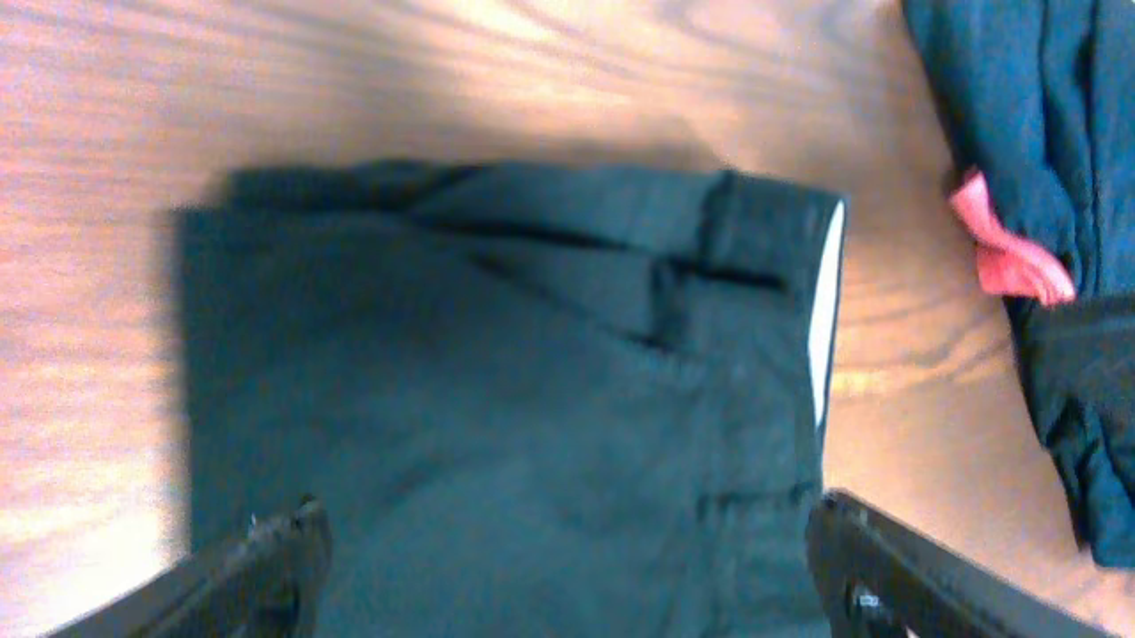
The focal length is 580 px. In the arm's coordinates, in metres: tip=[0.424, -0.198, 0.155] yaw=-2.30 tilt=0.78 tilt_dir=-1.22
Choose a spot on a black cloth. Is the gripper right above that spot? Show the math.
Black cloth: at (499, 339)
Going straight down, the gripper lands at: (412, 478)
Error right in the picture: about 0.031 m
Error up in the picture: about 0.056 m
Picture right, in the arm's axes = (cos(yaw), sin(yaw)) = (cos(-2.30), sin(-2.30)) = (-0.666, -0.746)
Picture up, in the arm's axes = (-sin(yaw), cos(yaw)) = (0.746, -0.666)
Move = error right * picture right + error up * picture up = 0.031 * (-0.666, -0.746) + 0.056 * (0.746, -0.666) = (0.021, -0.060) m
New position = tip + move = (0.424, -0.198) + (0.021, -0.060) = (0.445, -0.258) m
Distance to move = sqrt(0.021^2 + (-0.060)^2) = 0.064 m
Lined up (within 0.02 m)? 0.064 >= 0.02, so no
